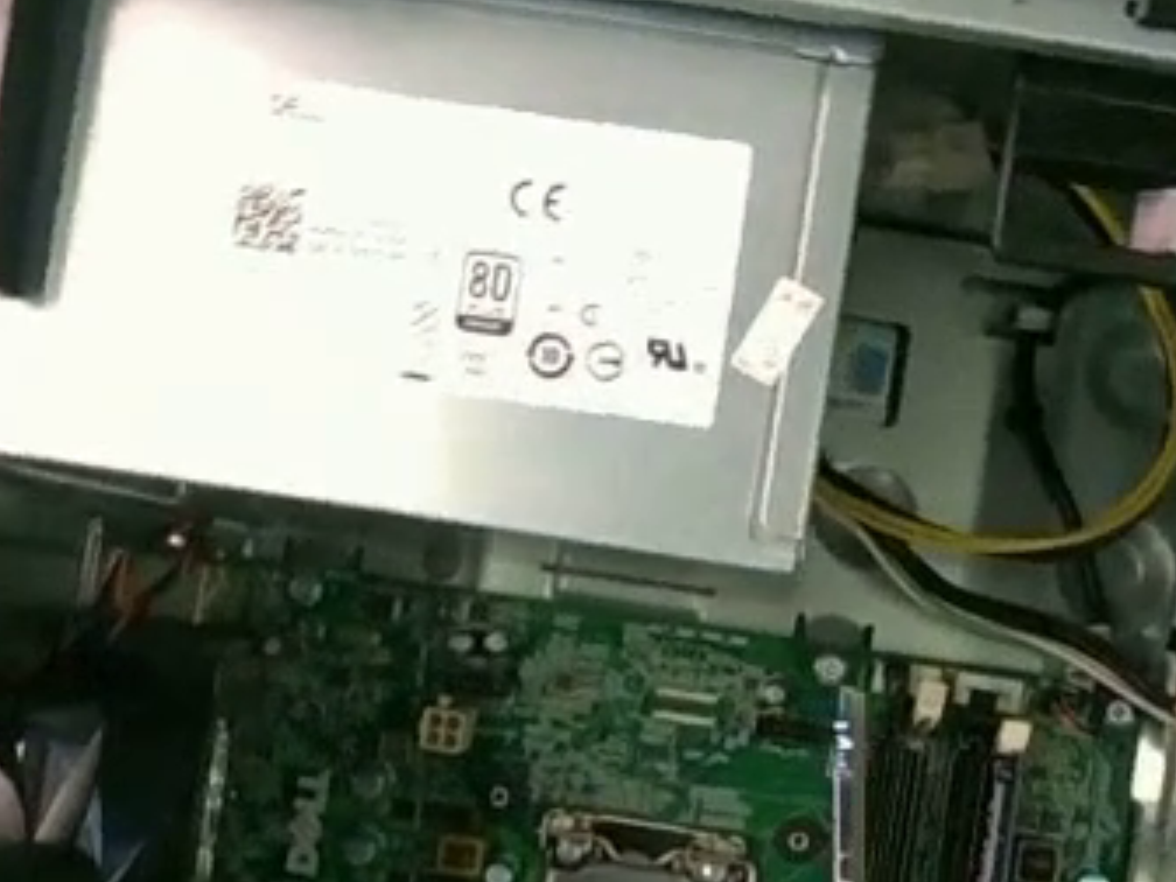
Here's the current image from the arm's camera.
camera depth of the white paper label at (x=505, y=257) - 20.4 cm.
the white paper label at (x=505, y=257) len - 7.6 cm.
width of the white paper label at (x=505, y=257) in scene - 4.2 cm.
